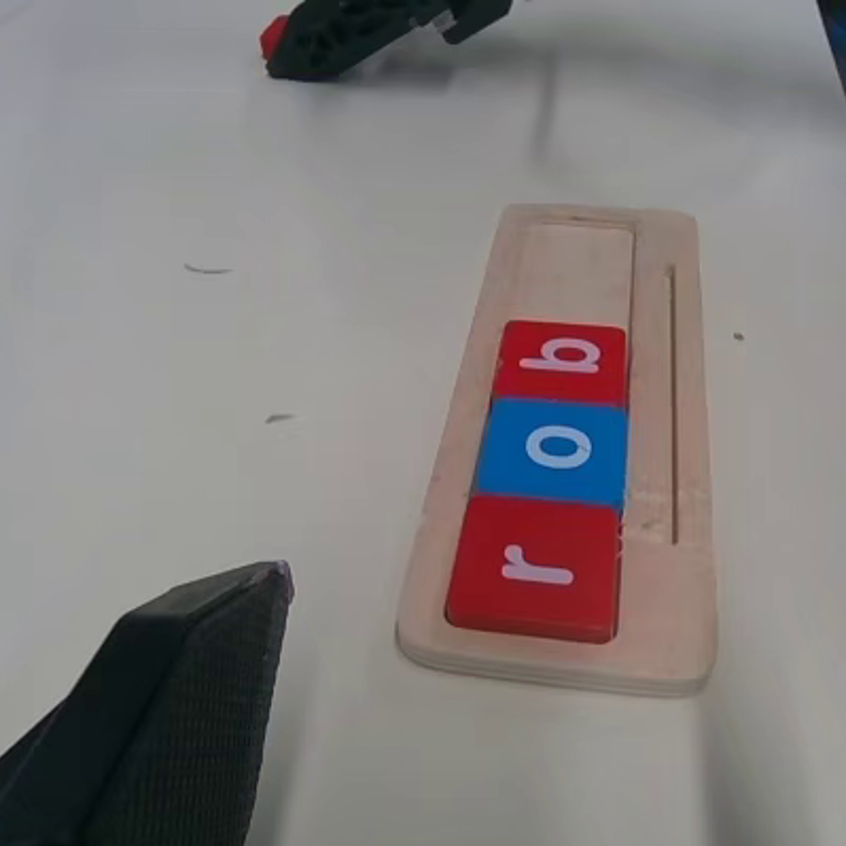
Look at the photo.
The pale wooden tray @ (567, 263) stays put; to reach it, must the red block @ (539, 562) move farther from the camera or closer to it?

farther

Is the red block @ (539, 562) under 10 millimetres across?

no

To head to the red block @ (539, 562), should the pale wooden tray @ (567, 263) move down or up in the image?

down

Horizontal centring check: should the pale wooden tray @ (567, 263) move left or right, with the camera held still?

left

